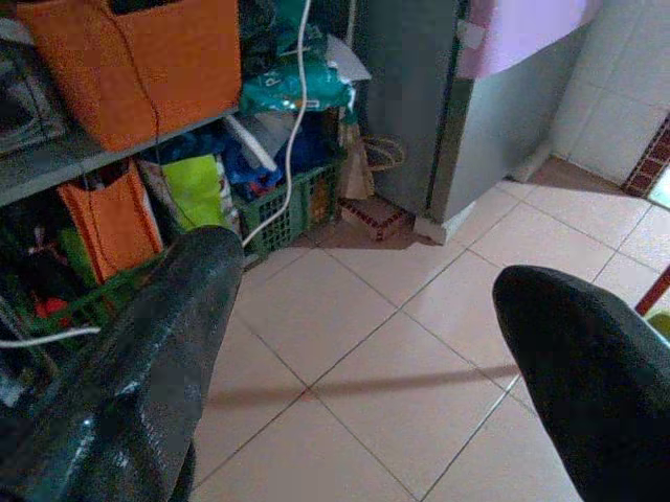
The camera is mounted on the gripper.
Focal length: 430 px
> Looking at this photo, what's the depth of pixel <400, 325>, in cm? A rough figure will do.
99 centimeters
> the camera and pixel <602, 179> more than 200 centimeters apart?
nope
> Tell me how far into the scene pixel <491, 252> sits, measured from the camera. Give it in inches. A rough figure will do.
45 inches
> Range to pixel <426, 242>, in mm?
1164 millimeters
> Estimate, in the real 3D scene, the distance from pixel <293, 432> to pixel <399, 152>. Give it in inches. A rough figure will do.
27 inches
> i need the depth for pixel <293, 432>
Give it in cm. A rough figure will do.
82 centimeters
